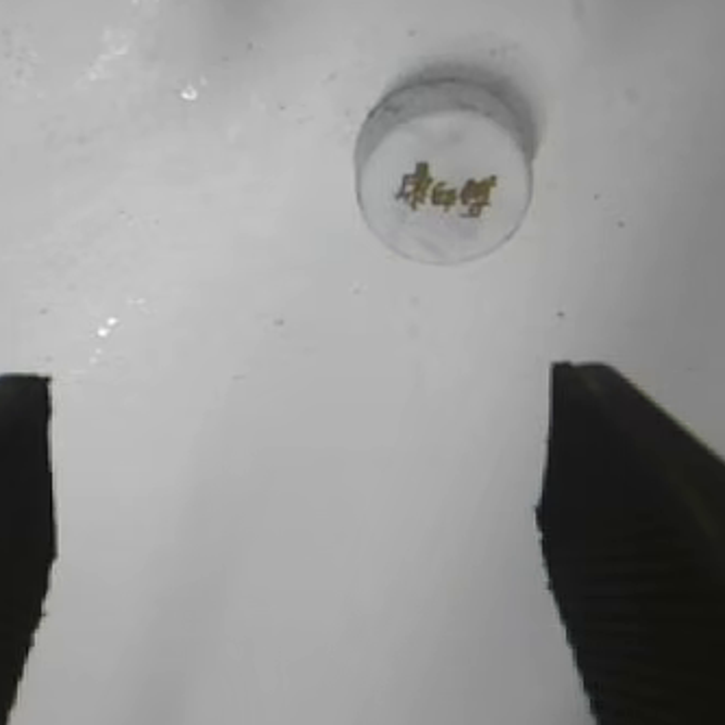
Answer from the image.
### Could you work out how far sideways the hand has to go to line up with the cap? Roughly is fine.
24 millimetres right

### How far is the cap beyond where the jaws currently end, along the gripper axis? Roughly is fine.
Roughly 57 millimetres

